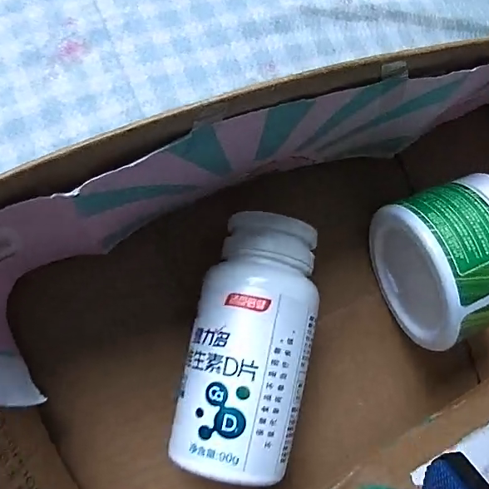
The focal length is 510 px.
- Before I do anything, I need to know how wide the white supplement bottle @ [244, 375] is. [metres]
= 0.044
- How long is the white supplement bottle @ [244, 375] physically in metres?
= 0.101
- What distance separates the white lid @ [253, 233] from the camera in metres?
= 0.193
